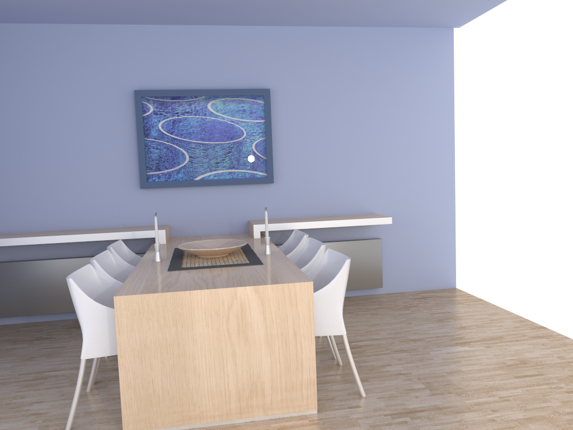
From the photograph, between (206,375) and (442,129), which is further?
(442,129)

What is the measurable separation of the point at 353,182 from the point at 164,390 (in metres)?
3.07

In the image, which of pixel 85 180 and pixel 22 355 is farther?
pixel 85 180

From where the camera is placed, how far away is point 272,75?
15.7 feet

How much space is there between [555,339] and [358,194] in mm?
2177

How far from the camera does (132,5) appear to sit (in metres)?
4.05

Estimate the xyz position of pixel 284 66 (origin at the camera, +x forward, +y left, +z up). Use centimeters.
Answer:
(481, 2, 144)

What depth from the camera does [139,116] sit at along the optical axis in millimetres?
4554

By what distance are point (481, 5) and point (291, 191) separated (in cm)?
239

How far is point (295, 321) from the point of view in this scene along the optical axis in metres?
2.60

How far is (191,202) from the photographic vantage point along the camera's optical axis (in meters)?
4.76

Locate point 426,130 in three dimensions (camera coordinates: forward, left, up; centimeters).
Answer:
(510, -144, 87)

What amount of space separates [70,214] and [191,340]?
265cm

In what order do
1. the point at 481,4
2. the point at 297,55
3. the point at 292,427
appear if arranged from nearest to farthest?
1. the point at 292,427
2. the point at 481,4
3. the point at 297,55

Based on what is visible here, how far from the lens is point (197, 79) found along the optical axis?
4686 millimetres

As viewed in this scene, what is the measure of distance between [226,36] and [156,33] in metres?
0.64

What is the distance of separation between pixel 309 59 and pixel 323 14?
49 centimetres

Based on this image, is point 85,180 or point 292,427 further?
point 85,180

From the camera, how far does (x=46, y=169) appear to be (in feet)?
14.8

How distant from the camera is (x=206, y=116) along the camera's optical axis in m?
4.66

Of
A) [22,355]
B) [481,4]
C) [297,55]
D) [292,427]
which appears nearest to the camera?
[292,427]

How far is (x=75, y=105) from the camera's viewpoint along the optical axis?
4.52 m

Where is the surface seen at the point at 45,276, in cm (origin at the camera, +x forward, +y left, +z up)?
(452, 220, -56)
